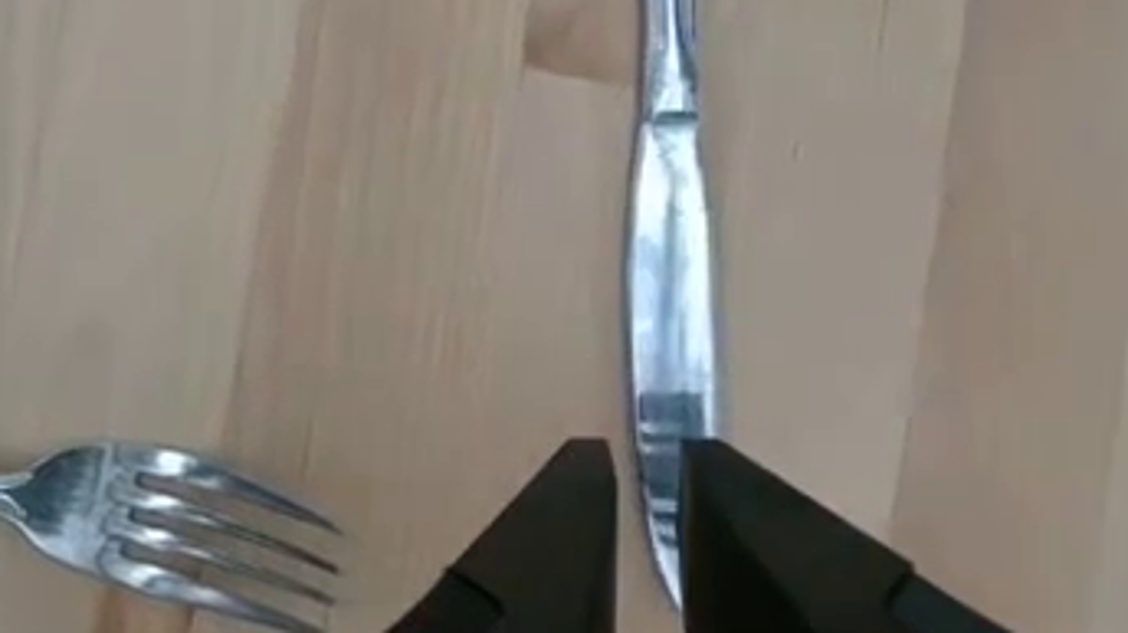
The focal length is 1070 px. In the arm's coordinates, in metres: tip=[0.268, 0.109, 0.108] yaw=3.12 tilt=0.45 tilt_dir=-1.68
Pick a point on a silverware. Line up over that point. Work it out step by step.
Silverware: pixel (673, 405)
Where the gripper would land: (573, 462)
Error right in the picture ≈ 0.021 m
Error up in the picture ≈ 0.011 m
Picture right, in the arm's axes = (cos(yaw), sin(yaw)) = (cos(3.12), sin(3.12)) = (-1.000, 0.022)
Picture up, in the arm's axes = (-sin(yaw), cos(yaw)) = (-0.022, -1.000)
Move = error right * picture right + error up * picture up = 0.021 * (-1.000, 0.022) + 0.011 * (-0.022, -1.000) = (-0.021, -0.011) m
Goal = tip + move = (0.268, 0.109) + (-0.021, -0.011) = (0.247, 0.098) m
Distance to move = sqrt((-0.021)^2 + (-0.011)^2) = 0.024 m
Lined up already (within 0.02 m)? 0.024 >= 0.02, so no
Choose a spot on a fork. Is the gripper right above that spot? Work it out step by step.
Fork: pixel (113, 503)
Where the gripper would land: (573, 462)
Error right in the picture ≈ -0.092 m
Error up in the picture ≈ -0.008 m
Picture right, in the arm's axes = (cos(yaw), sin(yaw)) = (cos(3.12), sin(3.12)) = (-1.000, 0.022)
Picture up, in the arm's axes = (-sin(yaw), cos(yaw)) = (-0.022, -1.000)
Move = error right * picture right + error up * picture up = -0.092 * (-1.000, 0.022) + (-0.008) * (-0.022, -1.000) = (0.092, 0.006) m
Goal = tip + move = (0.268, 0.109) + (0.092, 0.006) = (0.360, 0.115) m
Distance to move = sqrt(0.092^2 + 0.006^2) = 0.092 m
Lined up (within 0.02 m)? 0.092 >= 0.02, so no
